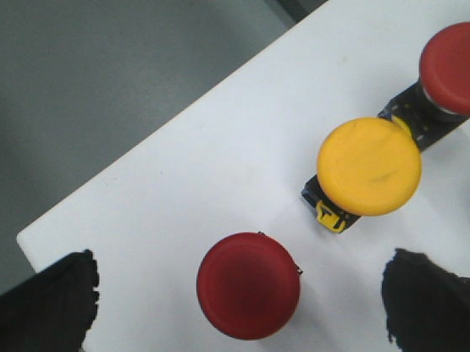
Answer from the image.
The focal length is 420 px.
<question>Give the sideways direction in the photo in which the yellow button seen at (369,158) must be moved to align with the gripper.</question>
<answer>left</answer>
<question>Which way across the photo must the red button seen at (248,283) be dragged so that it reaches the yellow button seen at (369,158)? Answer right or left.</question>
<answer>right</answer>
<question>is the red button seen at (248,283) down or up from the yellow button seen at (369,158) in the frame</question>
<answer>down</answer>
